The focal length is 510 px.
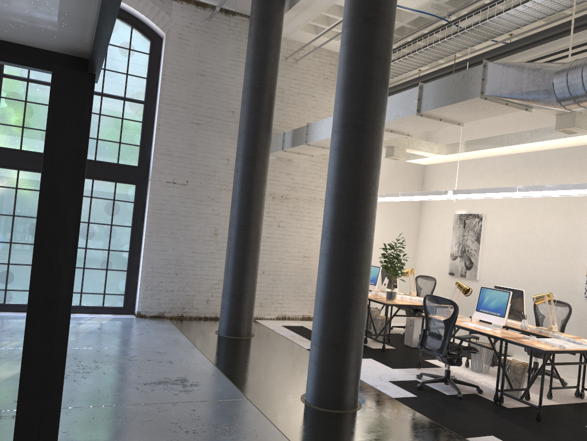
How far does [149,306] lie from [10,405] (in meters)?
4.31

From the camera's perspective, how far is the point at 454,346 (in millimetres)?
5689

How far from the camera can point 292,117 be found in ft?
31.1

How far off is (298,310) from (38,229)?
7912 millimetres

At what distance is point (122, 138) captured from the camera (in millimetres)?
8539

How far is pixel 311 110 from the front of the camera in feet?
31.6

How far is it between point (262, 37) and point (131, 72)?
2440 mm

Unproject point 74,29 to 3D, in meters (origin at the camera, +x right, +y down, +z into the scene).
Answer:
(-0.78, -0.71, 1.82)

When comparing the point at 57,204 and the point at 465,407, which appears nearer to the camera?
the point at 57,204

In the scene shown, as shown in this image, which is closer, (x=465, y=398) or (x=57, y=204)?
(x=57, y=204)

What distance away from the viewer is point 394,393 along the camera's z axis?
5.60 meters

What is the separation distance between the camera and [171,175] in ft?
28.1

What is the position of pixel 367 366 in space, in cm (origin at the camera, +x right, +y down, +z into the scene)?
(97, 181, 666)

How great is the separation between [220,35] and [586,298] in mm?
7152

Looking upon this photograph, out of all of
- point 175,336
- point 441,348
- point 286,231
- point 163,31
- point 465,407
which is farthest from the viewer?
point 286,231

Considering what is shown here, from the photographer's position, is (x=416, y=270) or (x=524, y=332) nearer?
(x=524, y=332)

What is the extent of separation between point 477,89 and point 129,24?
6.28 meters

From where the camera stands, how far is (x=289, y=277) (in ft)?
31.4

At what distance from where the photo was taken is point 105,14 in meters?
1.44

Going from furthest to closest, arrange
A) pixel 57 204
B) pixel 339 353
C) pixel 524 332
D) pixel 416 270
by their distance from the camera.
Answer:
pixel 416 270 > pixel 524 332 > pixel 339 353 > pixel 57 204

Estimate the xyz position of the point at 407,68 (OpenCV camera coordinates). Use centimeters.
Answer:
(194, -271, 864)

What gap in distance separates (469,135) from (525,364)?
5061mm

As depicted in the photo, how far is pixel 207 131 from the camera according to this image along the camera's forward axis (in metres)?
8.81
